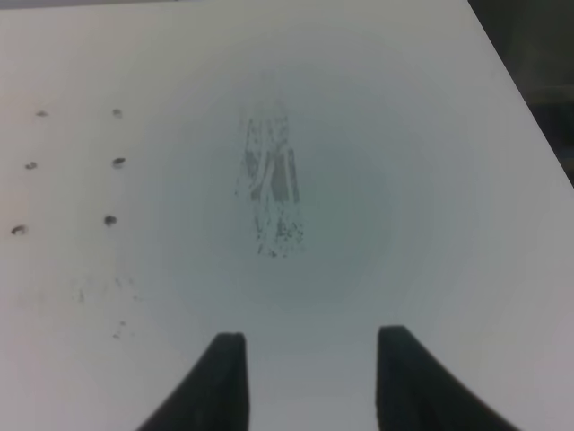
<question>Work out whether the scuff located at <273, 192> or the spot at pixel <214, 89> is the more distant one.</question>
<answer>The spot at pixel <214, 89></answer>
<question>distance from camera to the spot at pixel <425, 91> (inches)? Roughly is fine.</question>
<answer>Approx. 22 inches</answer>
<question>Estimate the camera's range to the spot at pixel <139, 16>. (Unit: inches) Roughly is fine.</question>
<answer>Approx. 25 inches</answer>
<question>How far into the scene is the spot at pixel <358, 329>, counting from the camera (inches)? Roughly is fine.</question>
<answer>Approx. 15 inches</answer>
<question>More than 30 inches between the camera and the spot at pixel <144, 392>?</question>
<answer>No</answer>
<question>quick q: the spot at pixel <360, 18> under 40 inches from the cam?</question>
<answer>Yes</answer>
<question>Estimate the real-world distance between the spot at pixel <358, 329> and the spot at pixel <214, 89>. (Unit: inches) Roughly is fine.</question>
<answer>Approx. 12 inches</answer>
